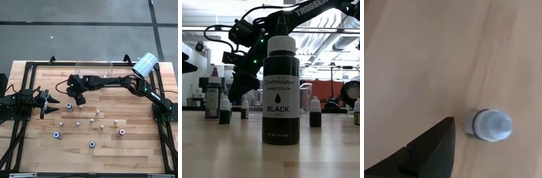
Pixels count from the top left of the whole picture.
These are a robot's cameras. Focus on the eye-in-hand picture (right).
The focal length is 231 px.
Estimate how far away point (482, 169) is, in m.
0.153
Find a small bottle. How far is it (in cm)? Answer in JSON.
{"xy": [488, 125], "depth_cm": 11.9}
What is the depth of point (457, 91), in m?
0.156
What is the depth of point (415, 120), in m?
0.144
